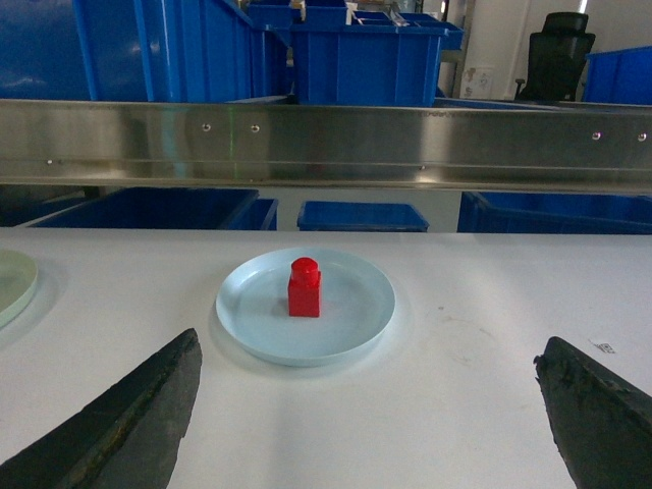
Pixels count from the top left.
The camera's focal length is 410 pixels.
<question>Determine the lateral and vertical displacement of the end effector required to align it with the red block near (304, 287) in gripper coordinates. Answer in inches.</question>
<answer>It's 1.4 inches left and 6.1 inches down.</answer>
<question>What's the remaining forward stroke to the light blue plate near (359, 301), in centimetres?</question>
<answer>About 27.8 centimetres along the axis.</answer>
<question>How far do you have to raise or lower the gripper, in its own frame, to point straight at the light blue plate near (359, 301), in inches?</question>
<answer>Move 7.6 inches down.</answer>
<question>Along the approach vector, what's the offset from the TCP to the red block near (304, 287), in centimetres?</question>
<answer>Around 24.9 centimetres forward.</answer>
